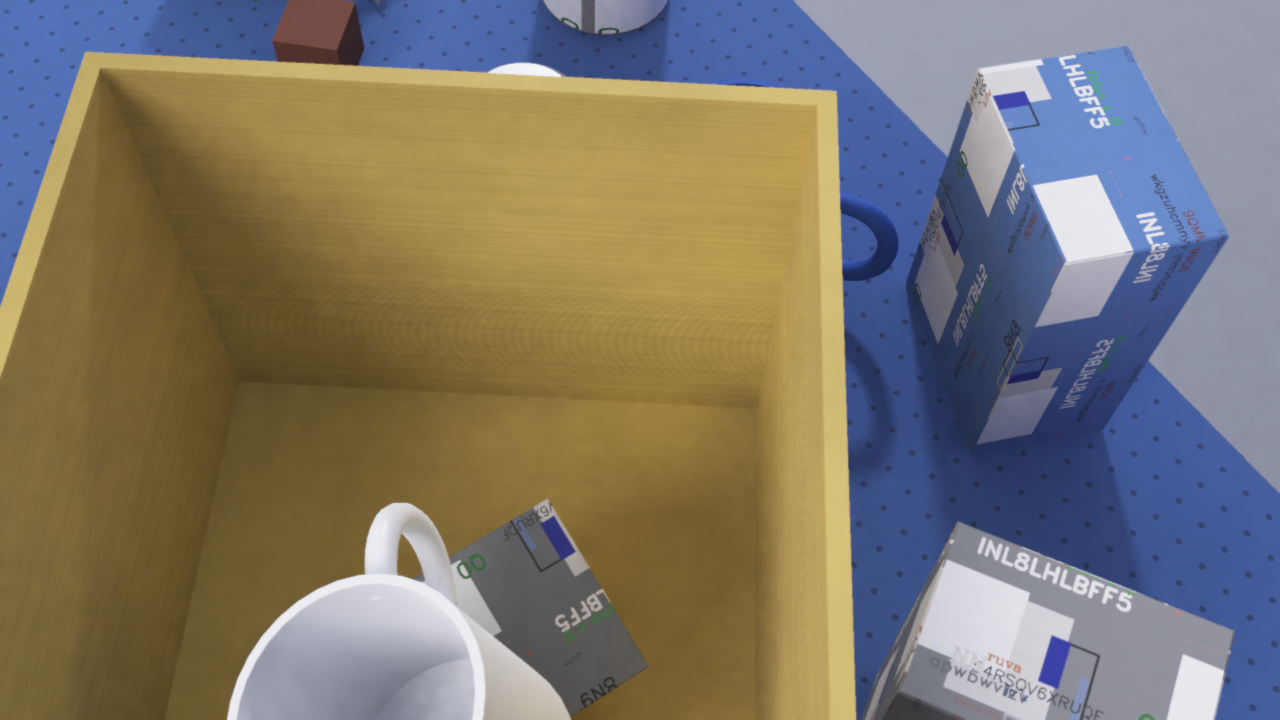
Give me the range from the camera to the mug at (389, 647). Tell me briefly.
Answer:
Maybe 0.470 meters.
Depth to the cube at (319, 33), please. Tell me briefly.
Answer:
Maybe 0.742 meters.
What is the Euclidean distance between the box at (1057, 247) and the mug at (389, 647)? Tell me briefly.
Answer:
0.284 meters
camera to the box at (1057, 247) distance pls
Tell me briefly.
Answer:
The box at (1057, 247) sits about 0.531 meters away.
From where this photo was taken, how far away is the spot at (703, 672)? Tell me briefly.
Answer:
I'd say 0.603 meters.
